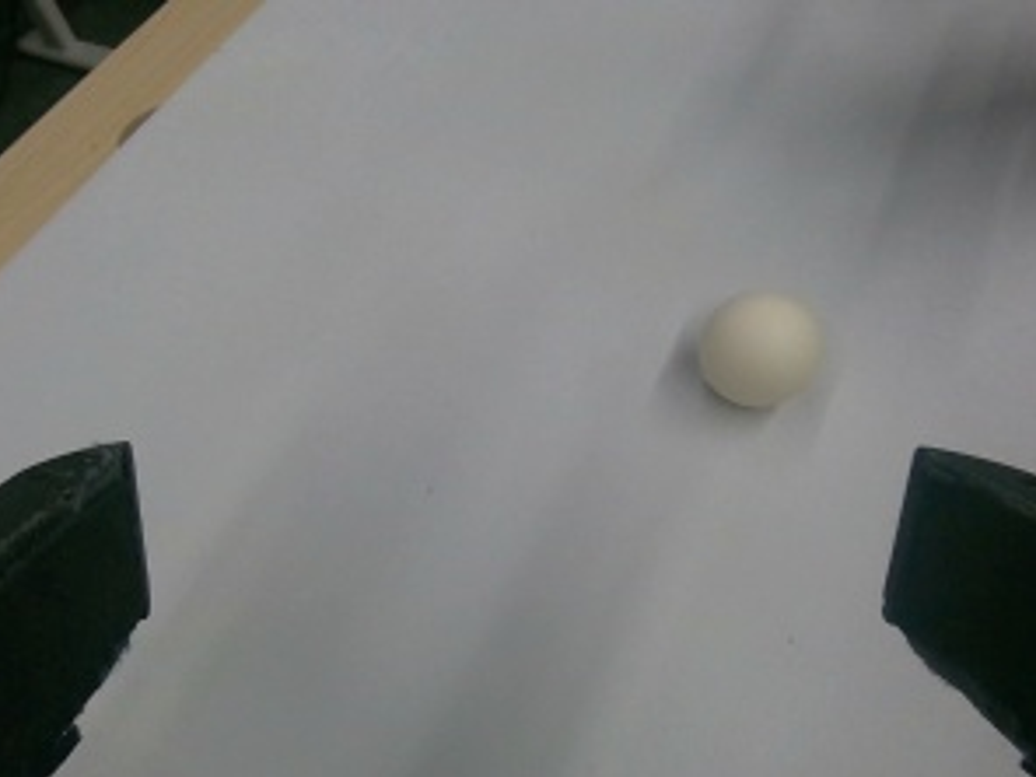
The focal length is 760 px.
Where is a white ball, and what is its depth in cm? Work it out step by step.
Location: (761, 348)
Edges: (698, 351), (820, 351)
Size in pixels = 820 - 698 = 122 px
Physical size ≈ 3.9 cm
Distance = focal length * physical size / size in pixels = 760 * 3.9 / 122 = 24.3 cm
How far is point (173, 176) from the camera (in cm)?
39.0
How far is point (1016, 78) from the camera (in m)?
0.35
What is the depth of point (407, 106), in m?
0.40
